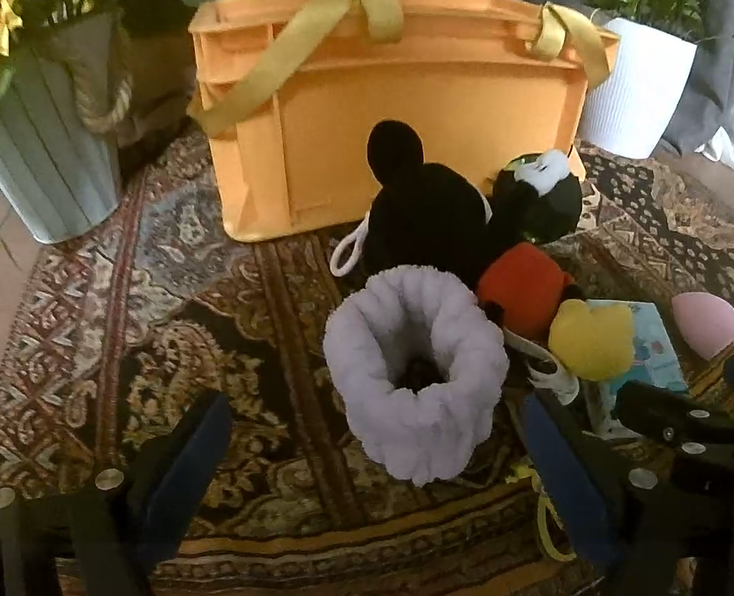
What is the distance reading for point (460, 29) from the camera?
0.663 ft

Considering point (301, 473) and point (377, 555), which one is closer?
point (377, 555)

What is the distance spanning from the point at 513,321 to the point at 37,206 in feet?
1.088

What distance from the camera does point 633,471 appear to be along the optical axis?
2.78 inches

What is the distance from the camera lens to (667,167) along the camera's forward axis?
384 mm

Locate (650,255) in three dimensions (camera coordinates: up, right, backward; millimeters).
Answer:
(31, 219, -271)

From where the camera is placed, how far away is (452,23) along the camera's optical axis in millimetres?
198

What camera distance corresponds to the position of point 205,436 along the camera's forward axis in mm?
96

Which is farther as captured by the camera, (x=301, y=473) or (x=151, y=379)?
(x=151, y=379)

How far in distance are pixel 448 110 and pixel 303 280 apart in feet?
0.463

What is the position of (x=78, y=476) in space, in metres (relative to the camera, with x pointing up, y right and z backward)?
(-0.087, -0.138, -0.153)

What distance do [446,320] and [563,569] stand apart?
4.64 inches

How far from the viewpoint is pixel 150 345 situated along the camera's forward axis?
0.692 feet

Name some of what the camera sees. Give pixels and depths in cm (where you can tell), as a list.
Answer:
- fluffy lilac ring [415,369]
- orange crate [481,118]: 25.8 cm

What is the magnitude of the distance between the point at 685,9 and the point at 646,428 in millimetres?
423

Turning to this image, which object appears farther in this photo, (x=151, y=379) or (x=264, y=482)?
(x=151, y=379)

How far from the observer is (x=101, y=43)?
21.1cm

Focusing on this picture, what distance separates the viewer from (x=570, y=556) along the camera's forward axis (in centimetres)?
13.4
